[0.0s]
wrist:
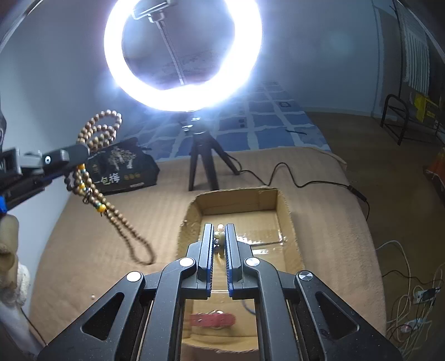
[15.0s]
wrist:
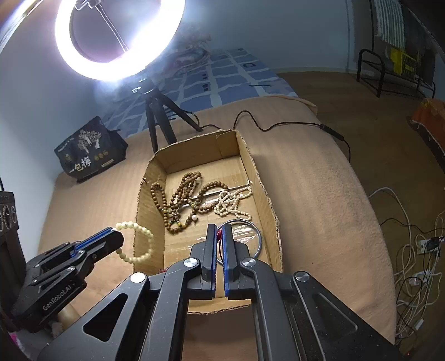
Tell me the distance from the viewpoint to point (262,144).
about 32.4 centimeters
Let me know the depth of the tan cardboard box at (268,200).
about 18.7 centimeters
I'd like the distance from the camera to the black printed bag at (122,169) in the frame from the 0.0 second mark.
about 42.7 centimeters
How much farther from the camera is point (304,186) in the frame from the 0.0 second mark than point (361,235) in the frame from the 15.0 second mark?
17.9 centimeters
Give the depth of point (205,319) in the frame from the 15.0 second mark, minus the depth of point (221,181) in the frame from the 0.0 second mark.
-25.3 centimeters
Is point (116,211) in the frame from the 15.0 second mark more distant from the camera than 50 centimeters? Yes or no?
no
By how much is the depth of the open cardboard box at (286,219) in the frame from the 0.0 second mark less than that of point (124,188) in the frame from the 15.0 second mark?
9.8 centimeters
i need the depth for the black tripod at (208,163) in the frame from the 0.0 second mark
about 31.4 centimeters
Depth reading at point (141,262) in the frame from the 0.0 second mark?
about 29.9 centimeters
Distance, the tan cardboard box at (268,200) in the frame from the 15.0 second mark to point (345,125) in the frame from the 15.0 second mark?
about 91.9 centimeters
